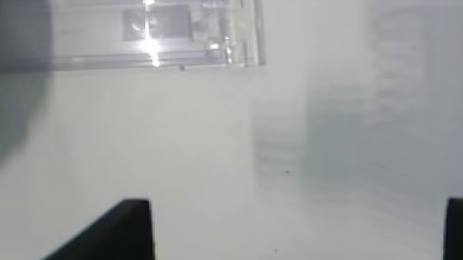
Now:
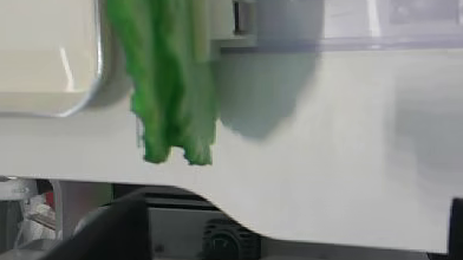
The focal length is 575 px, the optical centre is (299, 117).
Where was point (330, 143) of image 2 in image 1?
[69, 169]
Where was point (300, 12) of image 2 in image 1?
[25, 29]
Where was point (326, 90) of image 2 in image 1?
[61, 112]
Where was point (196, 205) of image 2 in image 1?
out of view
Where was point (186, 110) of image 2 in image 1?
out of view
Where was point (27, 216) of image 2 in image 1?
out of view
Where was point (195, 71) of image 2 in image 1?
out of view
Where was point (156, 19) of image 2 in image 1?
out of view
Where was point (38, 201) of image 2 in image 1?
out of view
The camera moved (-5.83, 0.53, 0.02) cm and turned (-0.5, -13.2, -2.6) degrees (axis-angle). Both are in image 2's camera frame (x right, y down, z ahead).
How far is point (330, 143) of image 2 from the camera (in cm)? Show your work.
Match in image 1: (69, 169)
Lens distortion: small
Without the rotation = (69, 169) rotated by (0.5, 13.2, 2.6) degrees = (210, 154)
Parallax in x = 210 − 330 = -120 px
Pixels from centre = 210 − 299 = -89 px
Depth = (focal length × move right − pixels from centre × move ahead) / parallax = (575 × (-5.83) − (-89) × 0.02) / (-120) = (-3352.25 − (-1.78)) / (-120) = -3350.47 / (-120) = 27.9 cm
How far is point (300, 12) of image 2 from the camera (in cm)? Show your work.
Match in image 1: (25, 29)
Lens distortion: small
Without the rotation = (25, 29) rotated by (0.5, 13.2, 2.6) degrees = (177, 22)
Parallax in x = 177 − 300 = -123 px
Pixels from centre = 177 − 299 = -122 px
Depth = (focal length × move right − pixels from centre × move ahead) / parallax = (575 × (-5.83) − (-122) × 0.02) / (-123) = (-3352.25 − (-2.44)) / (-123) = -3349.81 / (-123) = 27.2 cm
